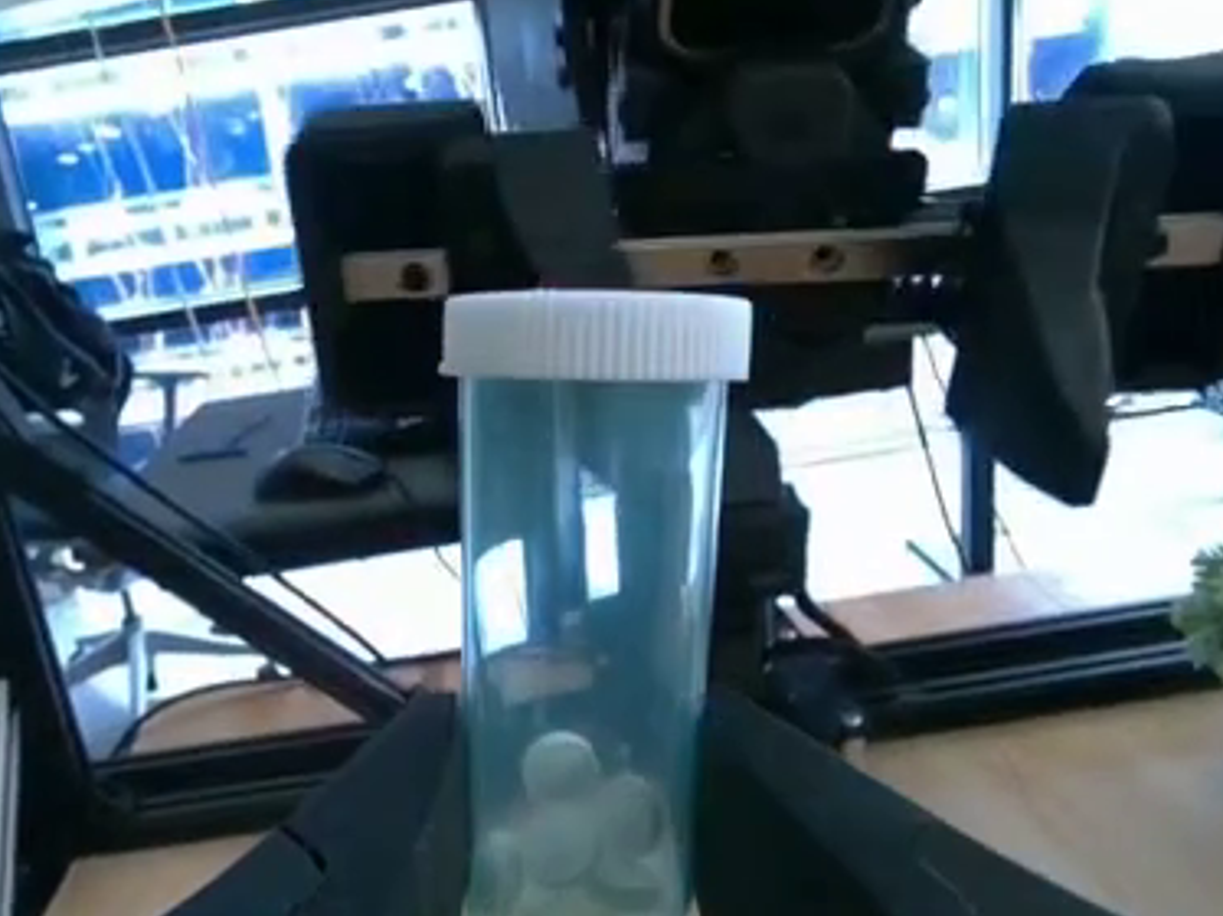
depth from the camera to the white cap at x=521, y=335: 8.8 centimeters
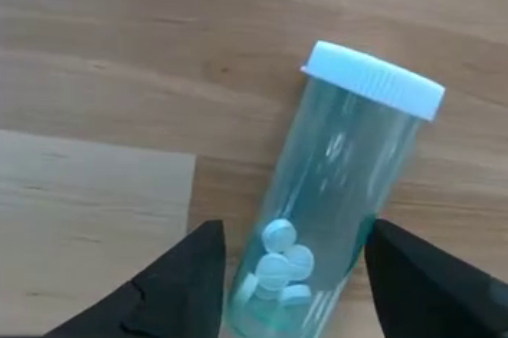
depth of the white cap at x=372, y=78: 9.0 centimeters
